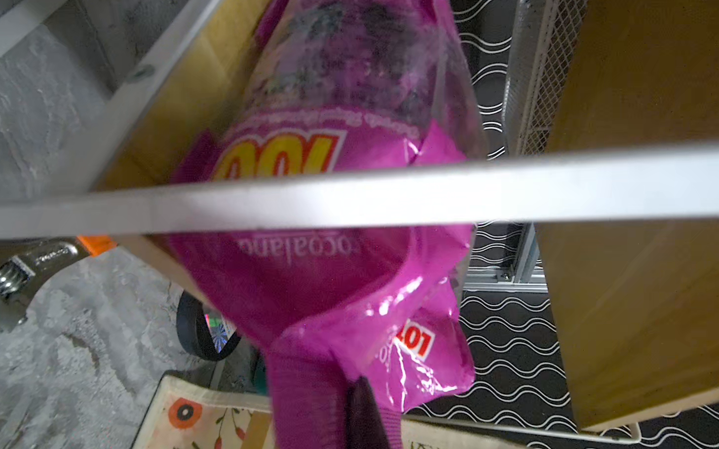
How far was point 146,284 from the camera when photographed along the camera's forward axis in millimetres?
265

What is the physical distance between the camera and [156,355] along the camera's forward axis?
27.5cm

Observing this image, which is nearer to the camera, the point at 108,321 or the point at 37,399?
the point at 37,399

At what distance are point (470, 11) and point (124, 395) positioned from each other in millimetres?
457

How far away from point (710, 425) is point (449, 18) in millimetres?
761

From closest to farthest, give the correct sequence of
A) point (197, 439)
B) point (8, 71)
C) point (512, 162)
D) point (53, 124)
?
point (512, 162) < point (8, 71) < point (53, 124) < point (197, 439)

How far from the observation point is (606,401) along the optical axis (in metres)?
0.207

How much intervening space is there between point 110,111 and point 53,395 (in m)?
0.216

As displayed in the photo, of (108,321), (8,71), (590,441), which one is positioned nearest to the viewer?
(8,71)

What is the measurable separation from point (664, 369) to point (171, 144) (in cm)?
21.1

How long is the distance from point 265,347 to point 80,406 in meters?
0.233

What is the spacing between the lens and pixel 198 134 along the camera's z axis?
9.5cm

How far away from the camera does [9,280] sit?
171 mm

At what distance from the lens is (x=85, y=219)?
0.065 meters

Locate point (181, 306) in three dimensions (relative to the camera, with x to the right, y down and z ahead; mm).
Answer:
(-160, 68, 297)

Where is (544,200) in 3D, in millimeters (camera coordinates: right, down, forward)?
(25, -3, 45)

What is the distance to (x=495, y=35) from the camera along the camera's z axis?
0.368m

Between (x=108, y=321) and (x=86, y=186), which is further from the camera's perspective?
(x=108, y=321)

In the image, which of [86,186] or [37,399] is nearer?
[86,186]

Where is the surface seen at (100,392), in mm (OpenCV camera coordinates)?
(-179, 108, 230)

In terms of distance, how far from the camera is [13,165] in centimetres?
17.9

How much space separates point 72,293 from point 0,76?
0.124 meters

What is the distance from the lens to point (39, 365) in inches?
7.62
